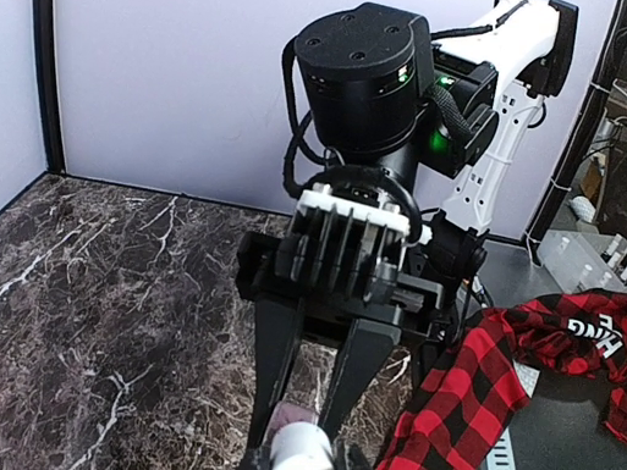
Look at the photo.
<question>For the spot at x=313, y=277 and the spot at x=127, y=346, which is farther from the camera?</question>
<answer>The spot at x=127, y=346.</answer>
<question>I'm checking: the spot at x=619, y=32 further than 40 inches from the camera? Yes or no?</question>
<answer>No.</answer>
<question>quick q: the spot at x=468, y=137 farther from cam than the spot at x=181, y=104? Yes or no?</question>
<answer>No.</answer>
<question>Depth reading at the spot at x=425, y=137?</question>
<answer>10.0 inches.</answer>
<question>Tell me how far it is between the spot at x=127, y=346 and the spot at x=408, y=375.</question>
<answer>13.7 inches.</answer>
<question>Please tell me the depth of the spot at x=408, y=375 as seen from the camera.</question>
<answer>19.6 inches.</answer>
